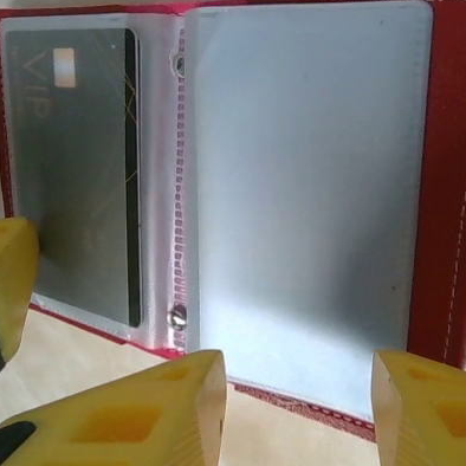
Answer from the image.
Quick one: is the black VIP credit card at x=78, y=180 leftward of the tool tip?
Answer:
Yes
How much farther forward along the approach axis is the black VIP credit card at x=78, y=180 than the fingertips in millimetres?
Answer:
60 millimeters
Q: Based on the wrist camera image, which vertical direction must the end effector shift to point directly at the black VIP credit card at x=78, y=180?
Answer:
Up
